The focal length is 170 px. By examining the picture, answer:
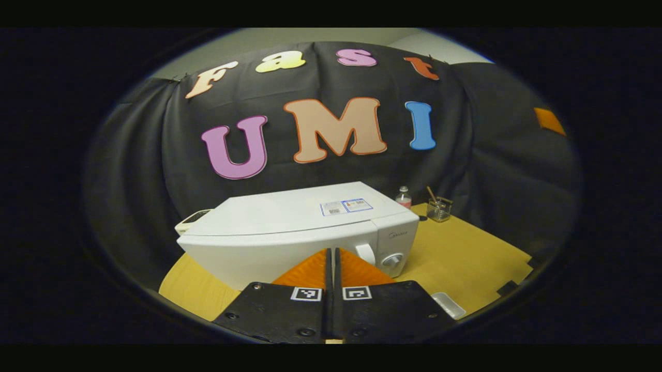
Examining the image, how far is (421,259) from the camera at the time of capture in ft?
1.210

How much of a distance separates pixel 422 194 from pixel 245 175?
2.316 ft

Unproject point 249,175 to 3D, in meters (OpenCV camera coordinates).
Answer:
(-0.313, -0.059, 0.575)

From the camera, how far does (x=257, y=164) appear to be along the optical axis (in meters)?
0.569

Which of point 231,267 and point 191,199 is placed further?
point 191,199

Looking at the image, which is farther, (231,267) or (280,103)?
(280,103)

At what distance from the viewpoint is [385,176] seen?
59.2 centimetres

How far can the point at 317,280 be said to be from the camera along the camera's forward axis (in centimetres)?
9.0

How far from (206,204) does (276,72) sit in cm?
66.7

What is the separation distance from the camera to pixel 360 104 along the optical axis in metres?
0.521

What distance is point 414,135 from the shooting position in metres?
0.544

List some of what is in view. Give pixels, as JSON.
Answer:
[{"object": "small pale tray", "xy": [449, 305]}, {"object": "wooden table", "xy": [465, 258]}, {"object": "clear glass holder", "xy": [439, 208]}, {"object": "small bottle", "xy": [403, 197]}, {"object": "white microwave oven", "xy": [300, 232]}]

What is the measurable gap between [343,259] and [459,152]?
2.372 ft

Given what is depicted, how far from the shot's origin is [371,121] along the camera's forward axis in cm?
54.7

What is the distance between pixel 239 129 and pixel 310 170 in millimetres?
326

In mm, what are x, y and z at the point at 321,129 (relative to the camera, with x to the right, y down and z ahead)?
(-33, -233, 535)

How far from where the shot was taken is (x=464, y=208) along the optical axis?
55.1cm
